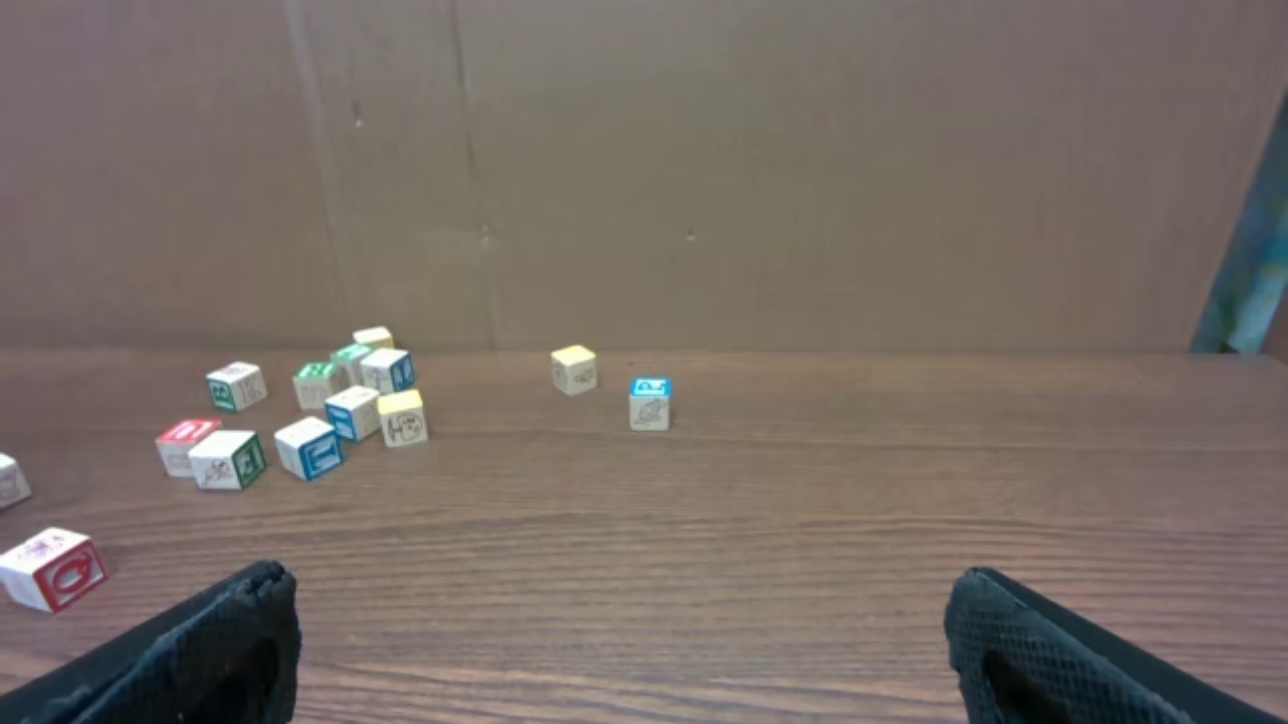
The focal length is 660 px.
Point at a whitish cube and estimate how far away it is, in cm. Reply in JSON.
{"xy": [310, 453], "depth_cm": 45.4}
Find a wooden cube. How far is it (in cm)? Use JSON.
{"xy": [230, 461], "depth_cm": 43.6}
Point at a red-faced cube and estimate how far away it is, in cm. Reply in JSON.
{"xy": [51, 570], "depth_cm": 34.2}
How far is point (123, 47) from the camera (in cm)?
56.4
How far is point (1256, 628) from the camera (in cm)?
31.2
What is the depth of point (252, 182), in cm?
60.8
